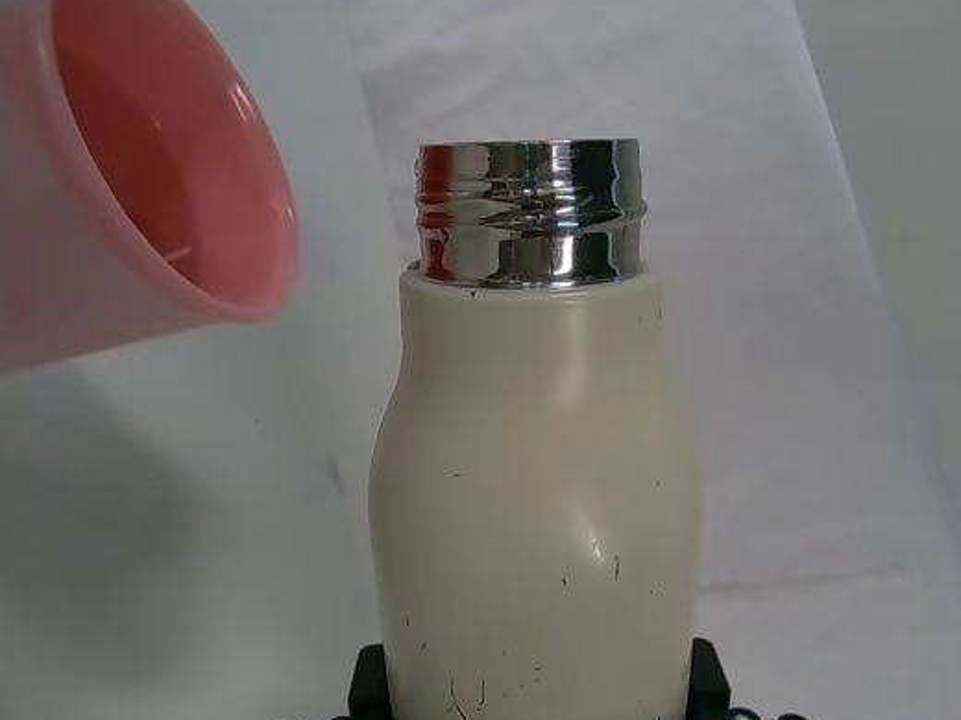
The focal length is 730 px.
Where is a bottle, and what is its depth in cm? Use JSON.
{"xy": [536, 475], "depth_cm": 12.1}
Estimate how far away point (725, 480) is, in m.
0.505
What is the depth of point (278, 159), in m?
0.162
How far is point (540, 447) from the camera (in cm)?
12.1
